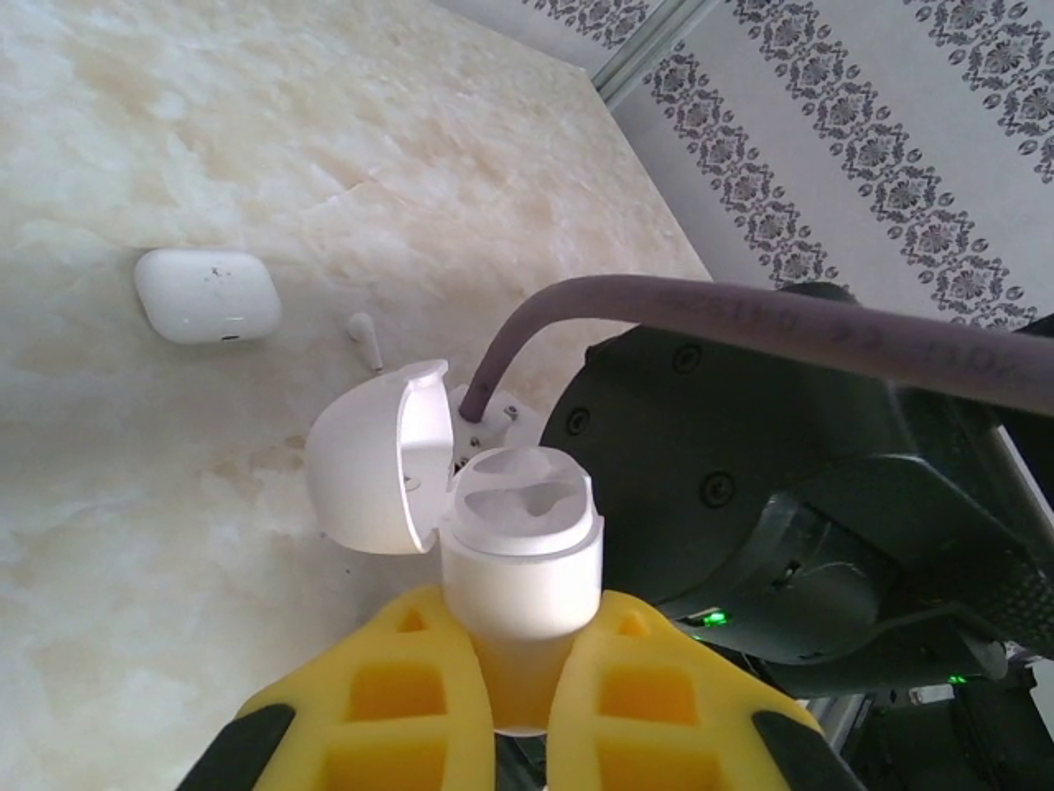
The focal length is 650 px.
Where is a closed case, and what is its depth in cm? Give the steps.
Location: (206, 295)
Endpoints: (139, 297), (279, 297)
Apparent size = 279 - 139 = 140 px
Actual size ≈ 5.8 cm
Distance from the camera = focal length * actual size / apparent size = 650 * 5.8 / 140 = 26.9 cm
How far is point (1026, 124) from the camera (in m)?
0.633
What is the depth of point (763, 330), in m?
0.085
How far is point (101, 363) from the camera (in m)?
0.256
